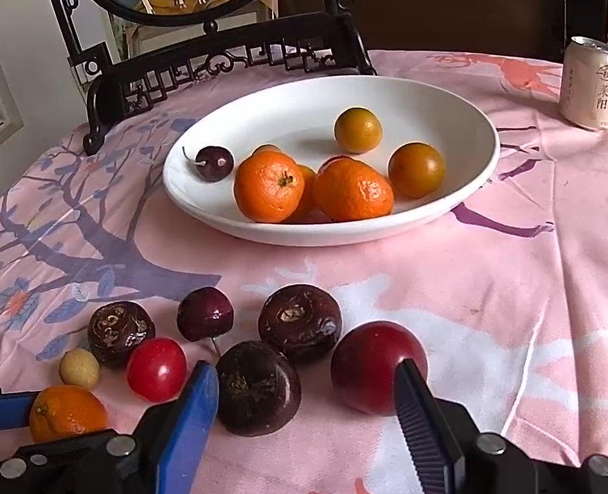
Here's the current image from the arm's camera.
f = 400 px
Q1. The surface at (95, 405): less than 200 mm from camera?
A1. yes

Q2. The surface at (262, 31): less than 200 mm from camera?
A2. no

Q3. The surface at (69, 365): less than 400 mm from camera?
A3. yes

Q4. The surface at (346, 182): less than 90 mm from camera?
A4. no

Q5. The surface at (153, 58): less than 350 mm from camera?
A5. no

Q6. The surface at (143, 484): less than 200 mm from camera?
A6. yes

